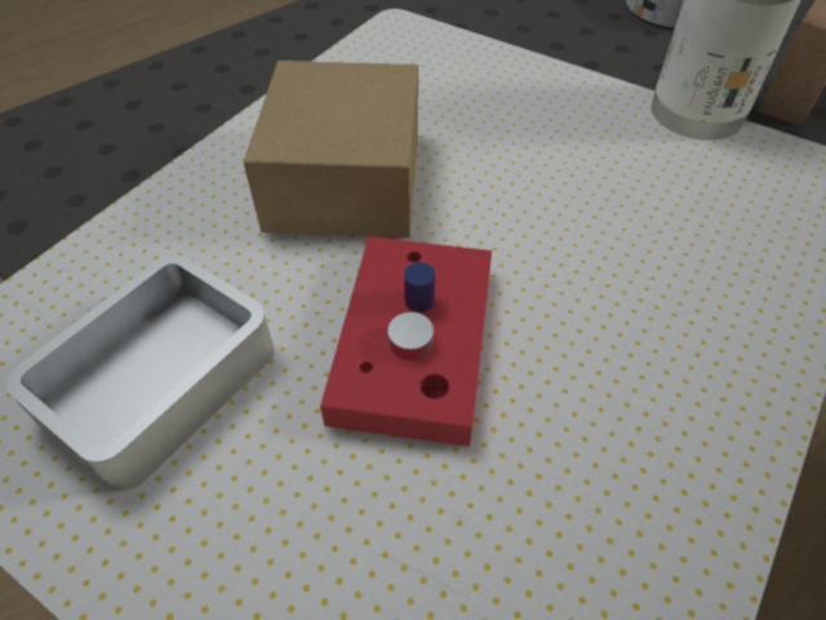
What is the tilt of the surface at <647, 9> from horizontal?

90°

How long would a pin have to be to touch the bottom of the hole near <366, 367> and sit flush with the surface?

6 mm

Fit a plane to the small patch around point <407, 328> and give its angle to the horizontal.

0°

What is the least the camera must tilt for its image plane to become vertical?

51°

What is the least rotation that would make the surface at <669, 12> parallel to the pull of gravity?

0°

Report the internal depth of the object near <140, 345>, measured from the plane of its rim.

26 mm

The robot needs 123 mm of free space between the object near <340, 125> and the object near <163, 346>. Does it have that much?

no

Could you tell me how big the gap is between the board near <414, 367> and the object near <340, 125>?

19 mm

